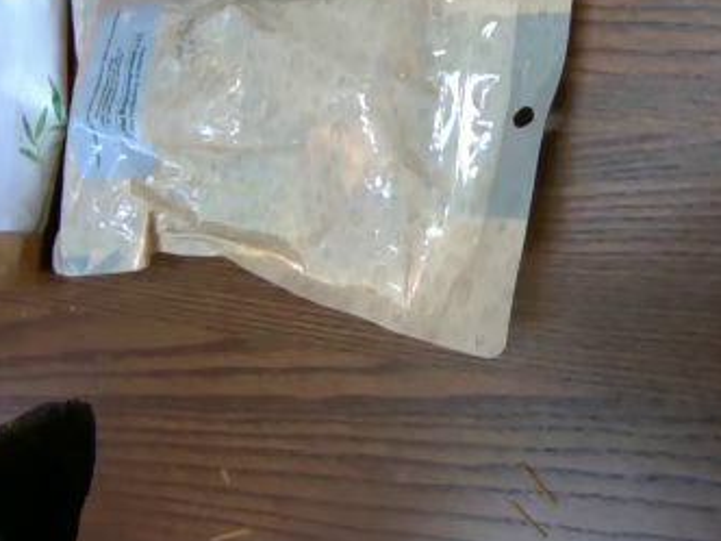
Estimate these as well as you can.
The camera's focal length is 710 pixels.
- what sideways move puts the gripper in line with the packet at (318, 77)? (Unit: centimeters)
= left: 4.3
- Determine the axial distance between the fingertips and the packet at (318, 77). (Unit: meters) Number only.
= 0.191
